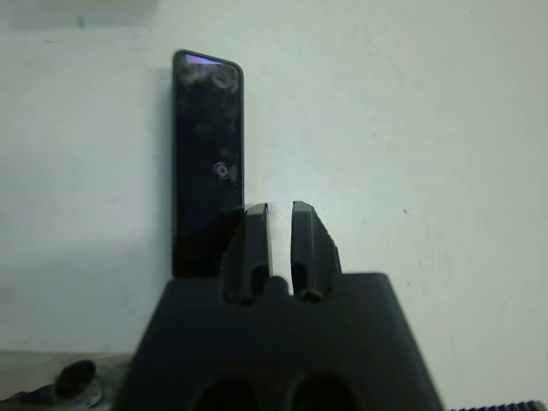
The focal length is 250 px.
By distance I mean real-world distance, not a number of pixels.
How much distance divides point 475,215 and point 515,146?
94 millimetres

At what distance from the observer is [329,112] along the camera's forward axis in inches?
5.75

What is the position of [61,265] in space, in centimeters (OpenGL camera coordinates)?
(-8.2, -1.7, -9.3)

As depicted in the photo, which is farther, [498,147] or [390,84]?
[498,147]

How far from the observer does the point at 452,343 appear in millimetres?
191

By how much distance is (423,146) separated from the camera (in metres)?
0.179

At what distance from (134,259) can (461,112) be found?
0.244 m

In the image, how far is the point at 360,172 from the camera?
0.155m

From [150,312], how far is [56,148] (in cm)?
7.2

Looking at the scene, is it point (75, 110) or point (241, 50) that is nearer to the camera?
point (75, 110)

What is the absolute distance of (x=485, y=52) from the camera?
0.216 meters

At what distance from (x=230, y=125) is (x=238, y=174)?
0.021m

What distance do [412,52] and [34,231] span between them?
0.766ft

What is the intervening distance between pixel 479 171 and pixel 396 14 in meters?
0.136

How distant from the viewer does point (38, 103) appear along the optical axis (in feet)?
0.297

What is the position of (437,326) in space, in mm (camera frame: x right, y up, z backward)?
(112, -78, -184)

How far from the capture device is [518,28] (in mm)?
245

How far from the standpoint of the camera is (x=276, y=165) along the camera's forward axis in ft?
0.430

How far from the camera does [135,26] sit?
105mm

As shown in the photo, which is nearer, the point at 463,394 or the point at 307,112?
the point at 307,112

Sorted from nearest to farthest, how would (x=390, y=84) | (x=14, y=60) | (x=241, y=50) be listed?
1. (x=14, y=60)
2. (x=241, y=50)
3. (x=390, y=84)

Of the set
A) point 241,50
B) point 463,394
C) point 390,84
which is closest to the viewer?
point 241,50

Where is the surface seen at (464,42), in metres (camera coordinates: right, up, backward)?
(0.148, 0.145, -0.203)
